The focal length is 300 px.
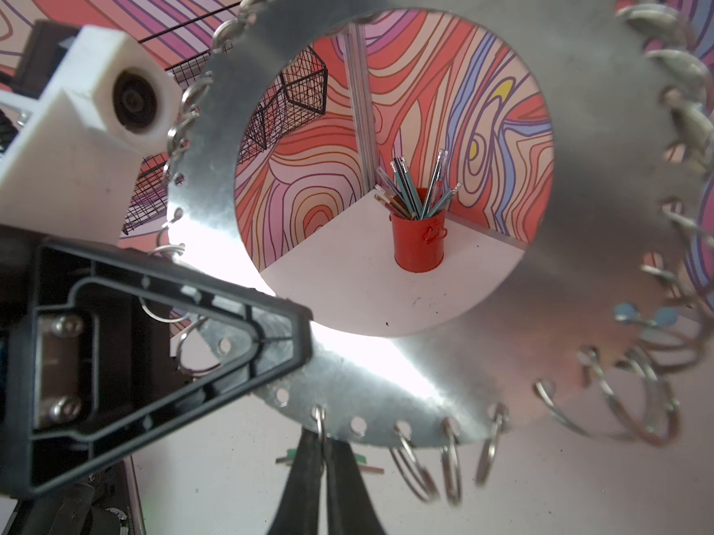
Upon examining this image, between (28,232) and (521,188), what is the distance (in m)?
0.638

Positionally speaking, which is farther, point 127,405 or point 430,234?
point 430,234

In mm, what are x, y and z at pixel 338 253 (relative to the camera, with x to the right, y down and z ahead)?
(-46, -29, 659)

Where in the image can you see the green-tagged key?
[359, 459]

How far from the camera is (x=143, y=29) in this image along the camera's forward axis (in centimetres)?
39.4

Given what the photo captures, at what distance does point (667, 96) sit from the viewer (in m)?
0.080

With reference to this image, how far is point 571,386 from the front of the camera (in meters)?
0.077

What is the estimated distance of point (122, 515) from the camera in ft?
1.169

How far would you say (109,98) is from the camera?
98 millimetres

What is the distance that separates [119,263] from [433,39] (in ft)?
2.048

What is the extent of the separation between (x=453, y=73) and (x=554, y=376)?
596 mm

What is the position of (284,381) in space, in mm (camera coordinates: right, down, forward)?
(-22, 31, 86)

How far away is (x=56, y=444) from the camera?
0.070 meters

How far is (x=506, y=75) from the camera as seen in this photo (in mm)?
496

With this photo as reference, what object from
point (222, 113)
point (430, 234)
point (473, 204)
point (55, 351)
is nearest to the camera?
point (55, 351)

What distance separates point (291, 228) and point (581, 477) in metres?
0.629

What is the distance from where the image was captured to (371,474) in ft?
1.220
